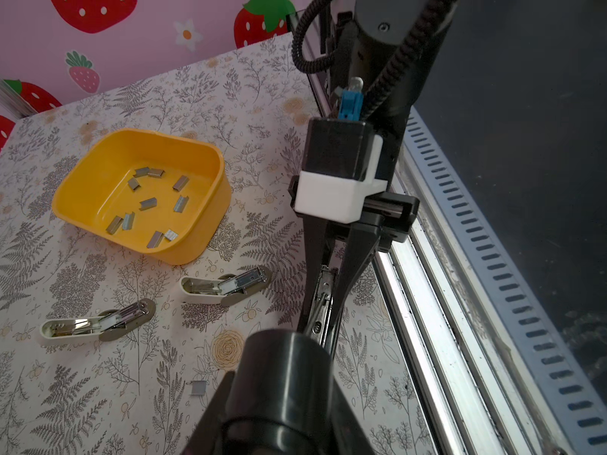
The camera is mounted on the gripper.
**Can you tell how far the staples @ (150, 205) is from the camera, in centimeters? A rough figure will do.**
Roughly 38 cm.

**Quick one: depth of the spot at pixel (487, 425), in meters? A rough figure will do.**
Roughly 0.23 m.

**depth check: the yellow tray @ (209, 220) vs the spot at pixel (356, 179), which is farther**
The yellow tray @ (209, 220).

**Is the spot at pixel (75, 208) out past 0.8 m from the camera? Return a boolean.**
False

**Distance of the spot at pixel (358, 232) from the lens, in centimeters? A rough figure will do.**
Roughly 19 cm.

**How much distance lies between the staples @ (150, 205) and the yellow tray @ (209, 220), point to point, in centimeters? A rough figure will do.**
Roughly 14 cm.

